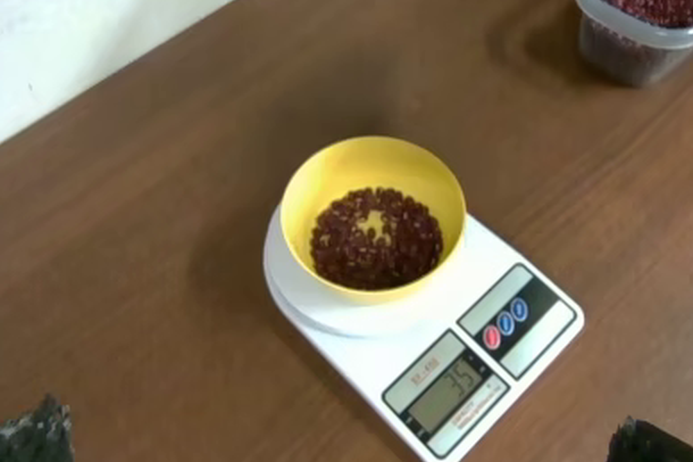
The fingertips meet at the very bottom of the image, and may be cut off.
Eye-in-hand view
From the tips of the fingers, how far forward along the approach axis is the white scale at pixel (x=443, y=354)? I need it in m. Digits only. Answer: 0.247
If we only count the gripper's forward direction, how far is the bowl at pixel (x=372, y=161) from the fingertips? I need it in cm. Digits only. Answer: 33.0
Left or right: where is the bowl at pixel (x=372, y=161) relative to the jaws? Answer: right
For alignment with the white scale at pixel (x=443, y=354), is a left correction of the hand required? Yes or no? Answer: no
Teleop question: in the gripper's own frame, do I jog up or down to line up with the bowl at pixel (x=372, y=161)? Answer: down
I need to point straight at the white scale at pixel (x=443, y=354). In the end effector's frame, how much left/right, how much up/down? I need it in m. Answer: 0.064 to the right and 0.167 down
